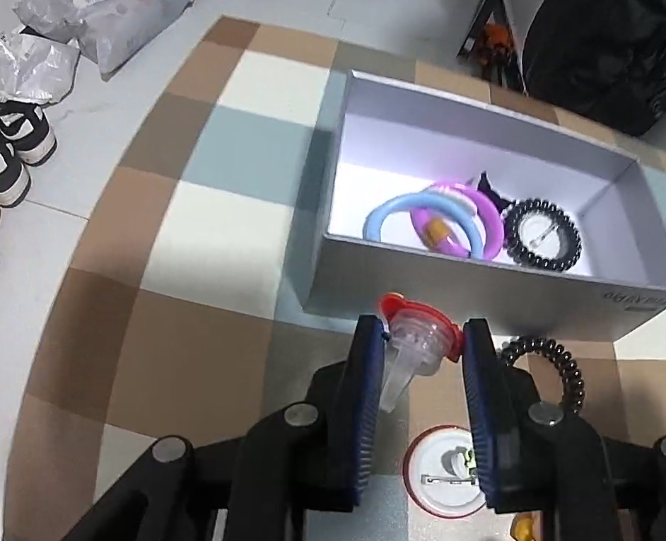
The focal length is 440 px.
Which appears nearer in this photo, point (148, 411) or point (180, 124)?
point (148, 411)

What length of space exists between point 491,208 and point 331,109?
0.391 feet

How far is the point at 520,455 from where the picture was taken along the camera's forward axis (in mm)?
70

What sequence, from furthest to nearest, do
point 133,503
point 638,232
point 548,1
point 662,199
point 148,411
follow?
point 548,1 → point 662,199 → point 638,232 → point 148,411 → point 133,503

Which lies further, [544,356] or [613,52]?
[613,52]

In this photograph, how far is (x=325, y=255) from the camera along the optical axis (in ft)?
0.51

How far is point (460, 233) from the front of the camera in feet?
0.73

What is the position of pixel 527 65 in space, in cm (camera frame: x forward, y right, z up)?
(56.4, 29.0, 31.4)

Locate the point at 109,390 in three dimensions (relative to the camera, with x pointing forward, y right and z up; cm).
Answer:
(16.2, -9.6, -5.2)

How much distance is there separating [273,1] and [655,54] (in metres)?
1.01

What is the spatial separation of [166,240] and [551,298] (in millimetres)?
178

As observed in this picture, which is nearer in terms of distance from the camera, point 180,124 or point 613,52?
point 180,124

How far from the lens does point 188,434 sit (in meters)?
0.16

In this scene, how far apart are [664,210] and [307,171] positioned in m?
0.29

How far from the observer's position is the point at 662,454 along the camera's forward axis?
0.05 meters

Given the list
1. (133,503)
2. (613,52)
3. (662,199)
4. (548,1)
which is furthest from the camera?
(548,1)

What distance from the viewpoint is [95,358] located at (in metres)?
0.17

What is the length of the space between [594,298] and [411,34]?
44.99 inches

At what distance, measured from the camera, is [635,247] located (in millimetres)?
205

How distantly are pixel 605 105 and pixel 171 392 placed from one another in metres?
0.56

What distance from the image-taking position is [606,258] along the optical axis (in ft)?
0.75

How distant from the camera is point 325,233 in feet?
0.48

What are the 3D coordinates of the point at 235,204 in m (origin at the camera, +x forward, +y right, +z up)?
(0.218, -0.051, 0.033)
